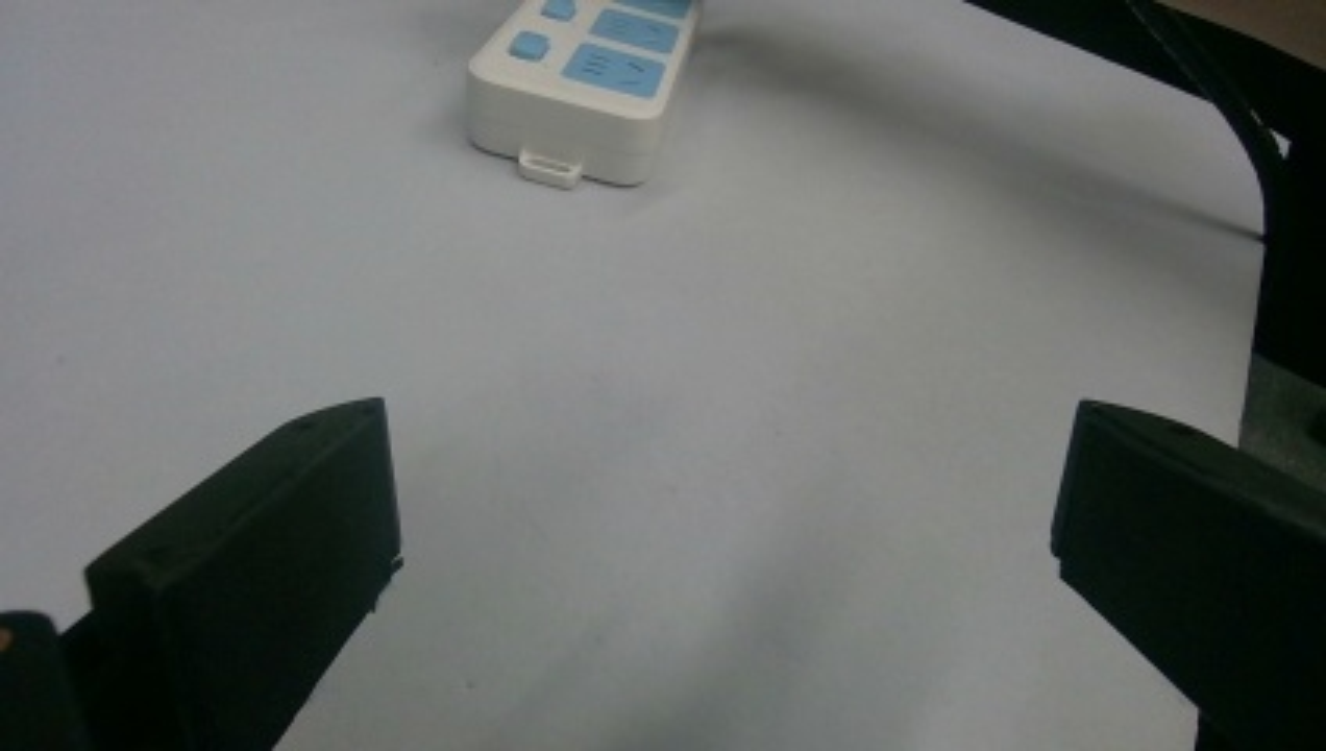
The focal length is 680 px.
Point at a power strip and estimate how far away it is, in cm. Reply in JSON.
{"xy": [576, 67], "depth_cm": 24.9}
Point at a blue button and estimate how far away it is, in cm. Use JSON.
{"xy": [533, 42], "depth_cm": 25.5}
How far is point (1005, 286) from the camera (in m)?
0.264
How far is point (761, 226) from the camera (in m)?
0.257
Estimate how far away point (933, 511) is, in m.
0.184
